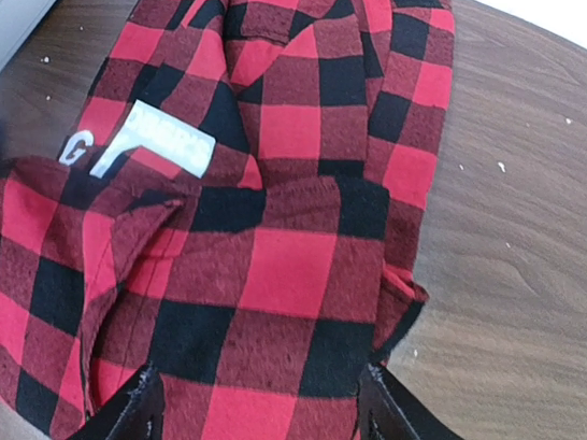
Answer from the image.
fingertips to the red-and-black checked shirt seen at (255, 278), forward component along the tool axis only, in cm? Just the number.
7.5

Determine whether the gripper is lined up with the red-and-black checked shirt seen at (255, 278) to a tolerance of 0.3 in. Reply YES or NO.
NO

